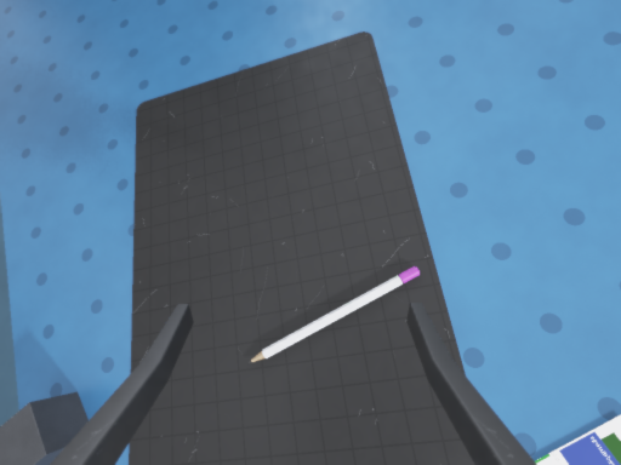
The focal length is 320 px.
Prompt: Lateral offset direction of the pencil seen at (x=337, y=314) relative to the TCP: left or right?
Response: right

Prompt: How far is the surface at (x=500, y=304) in front of your fingers, counting only the direction they point, in mm?
Response: 77mm

Prompt: Would a 55mm advance of the TCP along its approach vector fall short of the block seen at (x=41, y=430)? Reply YES or NO.
Response: NO

Prompt: fingertip offset to the surface at (x=172, y=19) in gripper frame, in mm?
Response: 162mm left, 124mm up, 367mm forward

Prompt: Determine the displacement, expressed in the gripper frame, that brings the fingertips to the surface at (x=400, y=457). (in mm)
Response: 64mm right, 145mm down, 18mm forward

Prompt: Report the horizontal and vertical correction that brings the gripper in line with the block seen at (x=41, y=430). (in mm)
Response: 195mm left, 155mm down

Prompt: Is the surface at (x=500, y=304) left or right of the robot hand?
Response: right

